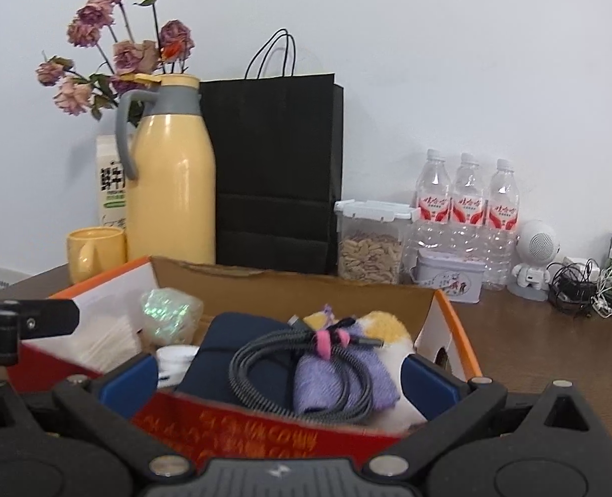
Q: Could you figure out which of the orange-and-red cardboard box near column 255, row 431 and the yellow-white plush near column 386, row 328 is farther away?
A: the yellow-white plush
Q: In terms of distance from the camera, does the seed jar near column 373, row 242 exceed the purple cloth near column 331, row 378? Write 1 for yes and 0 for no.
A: 1
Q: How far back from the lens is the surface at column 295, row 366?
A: 25.1 cm
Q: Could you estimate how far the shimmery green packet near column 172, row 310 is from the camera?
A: 32.2 cm
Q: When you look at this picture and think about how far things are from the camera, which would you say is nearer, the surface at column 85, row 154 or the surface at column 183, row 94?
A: the surface at column 183, row 94
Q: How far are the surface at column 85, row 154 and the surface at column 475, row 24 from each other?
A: 92.1 cm
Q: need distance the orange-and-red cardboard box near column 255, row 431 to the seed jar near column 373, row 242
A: 41.7 cm
